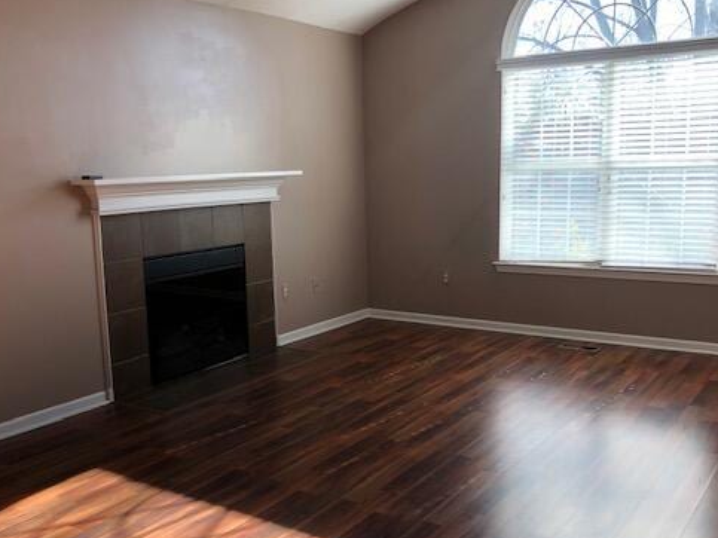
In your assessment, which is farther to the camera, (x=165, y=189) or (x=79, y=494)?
(x=165, y=189)

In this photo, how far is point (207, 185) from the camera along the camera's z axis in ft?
16.5

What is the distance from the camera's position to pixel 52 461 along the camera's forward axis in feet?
12.2

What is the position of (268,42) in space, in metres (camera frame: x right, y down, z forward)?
(-0.65, -1.61, 5.66)

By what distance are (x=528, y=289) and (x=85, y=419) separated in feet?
11.2

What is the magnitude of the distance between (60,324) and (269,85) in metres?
2.36

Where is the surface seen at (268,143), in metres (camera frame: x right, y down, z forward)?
(-0.66, -0.91, 5.75)

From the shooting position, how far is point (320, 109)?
6227mm

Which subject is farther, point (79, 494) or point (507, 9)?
point (507, 9)

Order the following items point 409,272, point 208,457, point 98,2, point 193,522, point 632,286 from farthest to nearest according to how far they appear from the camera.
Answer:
point 409,272 → point 632,286 → point 98,2 → point 208,457 → point 193,522

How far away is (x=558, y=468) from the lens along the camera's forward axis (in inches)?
137

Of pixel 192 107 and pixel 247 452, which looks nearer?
pixel 247 452

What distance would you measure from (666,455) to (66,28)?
375 centimetres

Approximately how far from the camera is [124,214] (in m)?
4.57

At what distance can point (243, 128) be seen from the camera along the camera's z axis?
18.1 ft

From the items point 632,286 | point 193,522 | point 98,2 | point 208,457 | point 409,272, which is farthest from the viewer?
point 409,272

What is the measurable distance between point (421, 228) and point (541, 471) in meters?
3.35

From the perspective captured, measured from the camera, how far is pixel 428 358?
17.8 feet

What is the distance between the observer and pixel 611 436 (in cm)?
386

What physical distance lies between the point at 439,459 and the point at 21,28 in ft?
9.86

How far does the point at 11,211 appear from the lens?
13.3 feet

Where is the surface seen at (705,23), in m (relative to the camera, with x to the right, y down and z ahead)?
(2.28, -1.61, 5.20)

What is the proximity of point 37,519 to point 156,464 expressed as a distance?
0.64 meters
